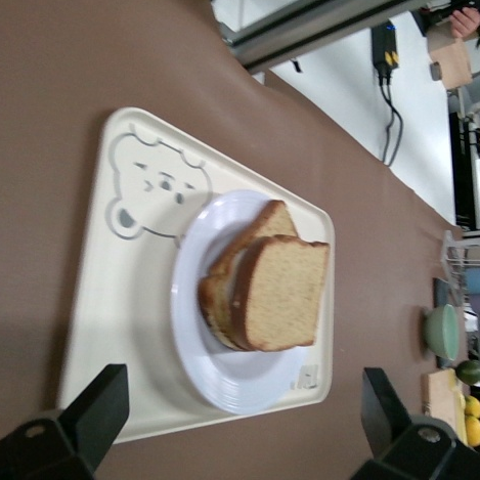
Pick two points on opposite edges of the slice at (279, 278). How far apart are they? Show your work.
Real size ~ 10.8 cm
Edge pixels: (268, 350), (287, 236)
Size in pixels = sqrt((287 - 268)**2 + (350 - 236)**2) = 116 px
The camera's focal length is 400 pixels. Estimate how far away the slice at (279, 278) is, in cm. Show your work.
Distance = focal length * real size / size in pixels = 400 * 10.8 / 116 = 37.2 cm
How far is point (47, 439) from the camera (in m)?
0.10
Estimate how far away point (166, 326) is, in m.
0.35
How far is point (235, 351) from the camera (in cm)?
41.3
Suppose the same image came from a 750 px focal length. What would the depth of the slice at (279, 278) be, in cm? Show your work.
Distance = focal length * real size / size in pixels = 750 * 10.8 / 116 = 69.8 cm
